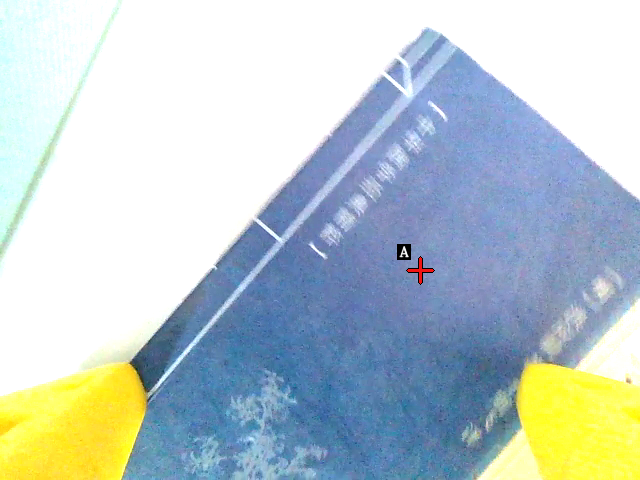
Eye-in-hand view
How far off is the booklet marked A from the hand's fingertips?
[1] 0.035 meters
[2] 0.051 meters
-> 1
